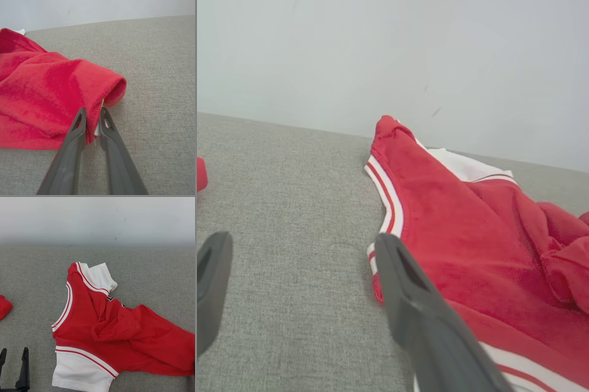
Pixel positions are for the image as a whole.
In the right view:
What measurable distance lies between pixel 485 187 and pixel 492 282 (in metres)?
0.098

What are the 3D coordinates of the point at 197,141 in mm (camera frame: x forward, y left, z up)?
(327, 194, 58)

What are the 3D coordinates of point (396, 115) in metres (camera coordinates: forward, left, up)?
(0.664, -0.003, 0.141)

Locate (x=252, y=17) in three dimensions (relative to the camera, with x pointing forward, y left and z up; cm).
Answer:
(52.9, 21.1, 27.8)

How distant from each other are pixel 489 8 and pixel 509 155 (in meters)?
0.262

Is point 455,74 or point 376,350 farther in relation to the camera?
point 455,74

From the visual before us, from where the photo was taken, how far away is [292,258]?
0.740 feet

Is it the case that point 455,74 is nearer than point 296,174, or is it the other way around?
point 296,174

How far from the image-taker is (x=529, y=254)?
270mm

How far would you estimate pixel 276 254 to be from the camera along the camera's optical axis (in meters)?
0.224

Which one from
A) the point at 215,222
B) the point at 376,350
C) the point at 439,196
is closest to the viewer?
the point at 376,350

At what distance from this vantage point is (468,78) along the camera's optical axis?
26.16 inches

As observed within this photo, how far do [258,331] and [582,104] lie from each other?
2.371 feet

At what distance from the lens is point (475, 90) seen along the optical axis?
0.678 metres

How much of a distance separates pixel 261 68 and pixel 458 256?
0.472 metres

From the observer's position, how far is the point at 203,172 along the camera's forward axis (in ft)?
0.746

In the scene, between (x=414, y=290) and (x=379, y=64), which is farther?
(x=379, y=64)

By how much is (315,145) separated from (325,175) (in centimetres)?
7.7

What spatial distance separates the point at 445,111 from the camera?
0.683m

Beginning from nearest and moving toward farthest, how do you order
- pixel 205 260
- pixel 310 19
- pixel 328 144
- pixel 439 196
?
pixel 205 260
pixel 439 196
pixel 328 144
pixel 310 19

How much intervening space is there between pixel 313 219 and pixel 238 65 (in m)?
0.415

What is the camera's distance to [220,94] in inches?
22.21

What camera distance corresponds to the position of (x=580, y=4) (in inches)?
25.62
